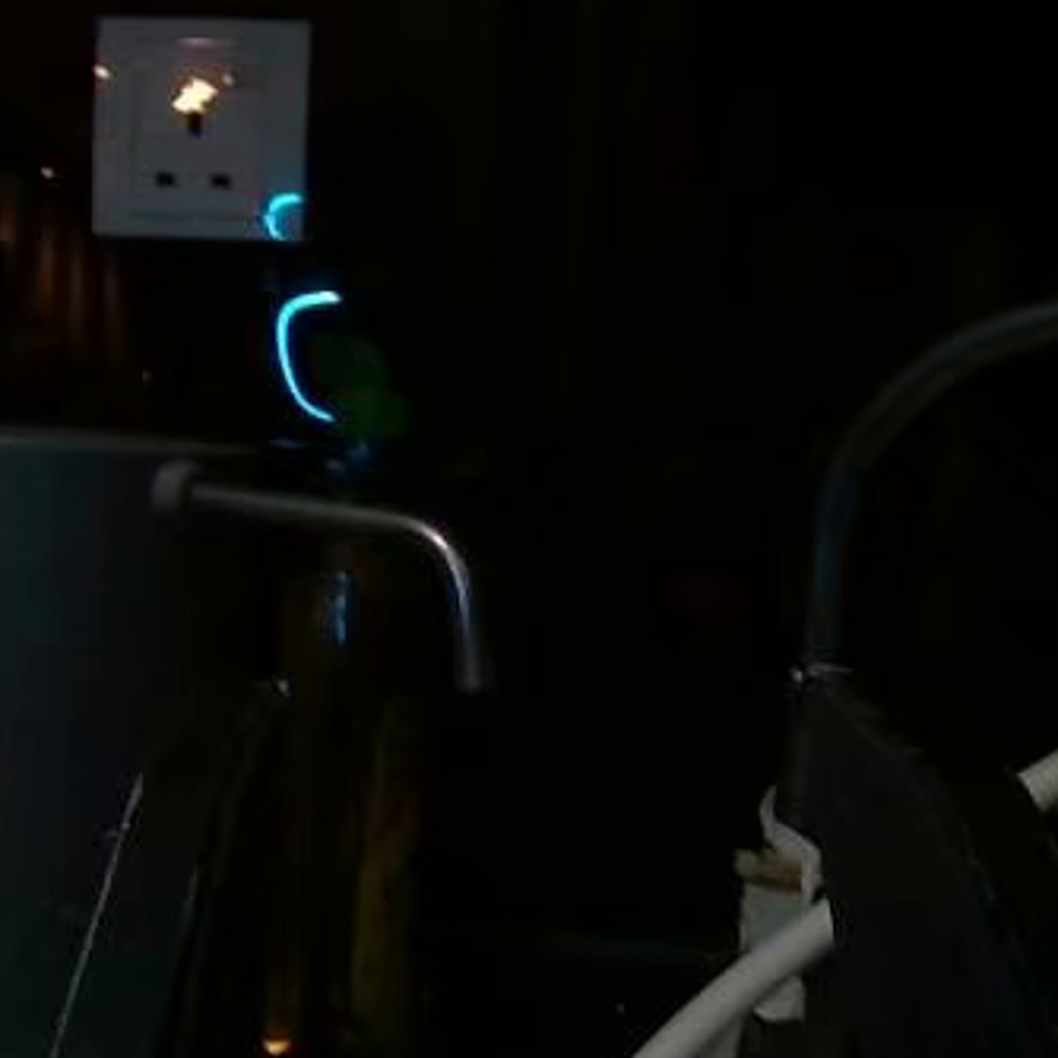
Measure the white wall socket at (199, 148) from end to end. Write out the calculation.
Physical size: about 8.0 cm
Edges: (198, 235), (202, 20)
Size in pixels = sqrt((202 - 198)^2 + (235 - 20)^2) = 215 px
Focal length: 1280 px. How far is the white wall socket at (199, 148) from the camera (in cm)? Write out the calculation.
Depth = focal length * physical size / size in pixels = 1280 * 8.0 / 215 = 47.6 cm
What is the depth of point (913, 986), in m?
0.082
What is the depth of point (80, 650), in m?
0.354
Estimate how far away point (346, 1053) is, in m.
0.426
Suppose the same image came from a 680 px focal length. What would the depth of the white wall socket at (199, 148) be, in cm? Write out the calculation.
Depth = focal length * physical size / size in pixels = 680 * 8.0 / 215 = 25.3 cm
